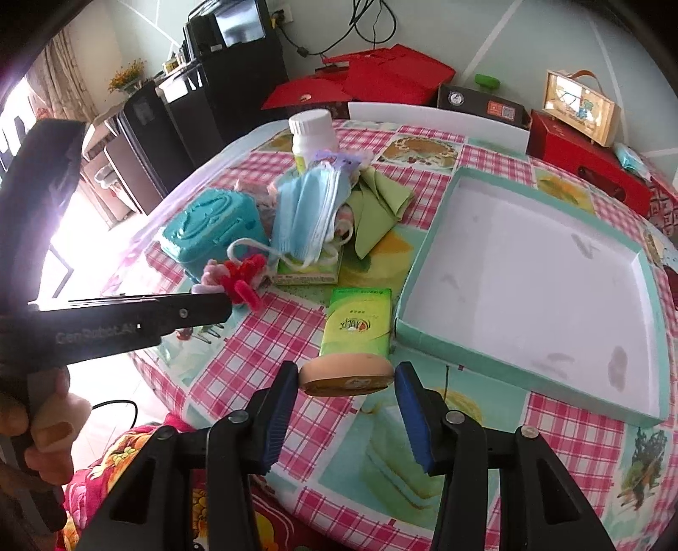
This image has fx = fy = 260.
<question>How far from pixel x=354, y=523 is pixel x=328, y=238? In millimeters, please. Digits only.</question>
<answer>205</answer>
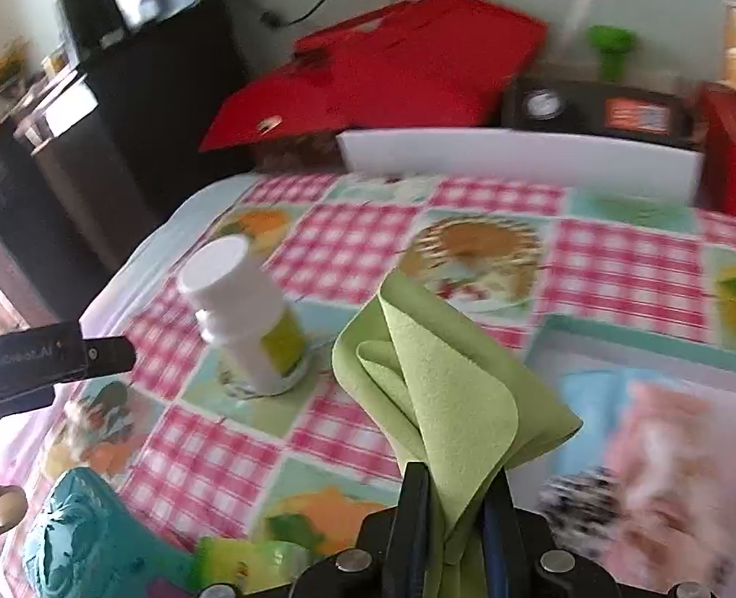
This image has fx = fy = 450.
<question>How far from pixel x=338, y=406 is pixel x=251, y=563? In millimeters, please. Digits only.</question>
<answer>114</answer>
